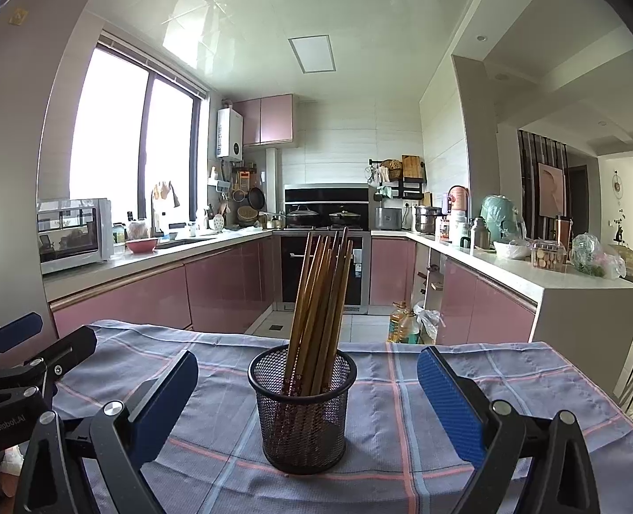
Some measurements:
Prompt: depth from camera for the blue checked cloth at <397, 493>
I need it in m. Just the number.
Response: 0.15

Prompt: Is the spot at pixel <215, 311> at less than 3.1 m from the camera?
Response: yep

Prompt: Can you see whether the spot at pixel <159, 213> or the spot at pixel <228, 156> is farther from the camera?
Response: spot at pixel <228, 156>

Prompt: At what distance from the camera does the spot at pixel <356, 489> appear, in m? Just the number.
Response: 0.16

Prompt: Estimate depth: the spot at pixel <289, 476>. I need it in m. Just the number.
Response: 0.18

Prompt: Find the depth of the spot at pixel <210, 199>. I need it in m. Just the number.
Response: 2.40

Prompt: What's the distance between the spot at pixel <346, 319> and the blue checked cloth at <397, 493>, in m? Just the number.
Response: 2.30

